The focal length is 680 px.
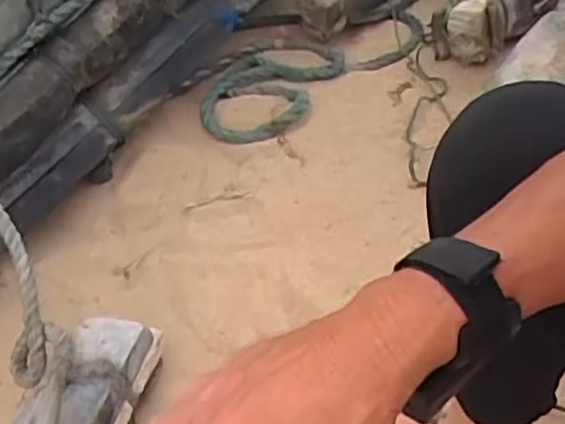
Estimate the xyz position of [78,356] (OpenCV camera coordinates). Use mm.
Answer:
(-226, 160, 765)

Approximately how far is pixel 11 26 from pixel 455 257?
0.74m

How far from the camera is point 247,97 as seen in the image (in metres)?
1.16

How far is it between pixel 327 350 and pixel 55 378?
1.545 ft

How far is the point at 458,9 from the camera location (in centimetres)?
110.6

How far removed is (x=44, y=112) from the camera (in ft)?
2.99

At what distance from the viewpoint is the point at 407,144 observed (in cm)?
107.2

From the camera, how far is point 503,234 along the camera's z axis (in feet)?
1.08

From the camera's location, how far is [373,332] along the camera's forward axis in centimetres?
31.7

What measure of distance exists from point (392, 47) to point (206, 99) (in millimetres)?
363

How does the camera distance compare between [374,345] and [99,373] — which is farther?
[99,373]

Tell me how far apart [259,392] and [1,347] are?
679mm

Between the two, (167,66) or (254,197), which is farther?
(167,66)

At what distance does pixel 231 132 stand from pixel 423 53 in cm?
36.2

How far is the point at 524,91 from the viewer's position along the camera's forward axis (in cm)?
45.5

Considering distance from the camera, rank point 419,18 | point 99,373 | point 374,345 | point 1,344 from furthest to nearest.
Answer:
point 419,18 → point 1,344 → point 99,373 → point 374,345

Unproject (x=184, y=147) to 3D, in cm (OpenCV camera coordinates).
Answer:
(-15.6, -10.2, 108.7)

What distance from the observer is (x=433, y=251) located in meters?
0.34

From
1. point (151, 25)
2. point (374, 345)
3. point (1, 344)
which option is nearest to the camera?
point (374, 345)

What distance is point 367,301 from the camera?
0.33 meters

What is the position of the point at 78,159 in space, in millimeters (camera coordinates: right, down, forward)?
(-288, -74, 965)

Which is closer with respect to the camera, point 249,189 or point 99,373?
point 99,373

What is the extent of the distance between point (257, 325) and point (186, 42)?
1.553ft
